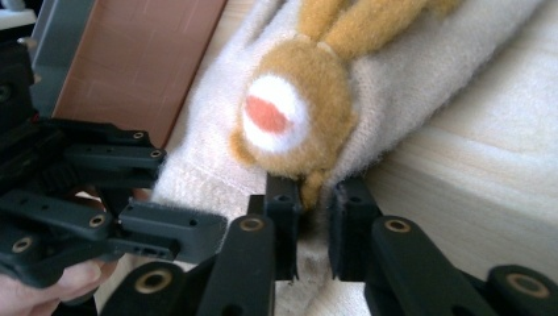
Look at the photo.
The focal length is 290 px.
Input: Please tell me the depth of the point at x=329, y=54 as seen from the camera. I need it in mm. Just the number.
Output: 92
Input: Looking at this photo, is the point at x=219, y=191 or the point at x=421, y=174 farther from where the picture was taken?
Output: point at x=219, y=191
Input: Pick the farther one: the point at x=182, y=238 or the point at x=474, y=99.
Output: point at x=182, y=238
Input: how far away is the point at x=500, y=132 from the camera in this shot
I need it in mm. Just the number.
Output: 82
Input: Tell me how far into the scene the point at x=404, y=156 sits, measured from the camera. I need it in mm. Just the number.
Output: 99
Input: Now find how far the point at x=421, y=174 is from the point at x=474, y=99. I need it in mm. Just the number.
Output: 28
Input: Measure the point at x=404, y=156 to the point at x=500, y=132, straight line. I need it in mm. Just the number.
Output: 27
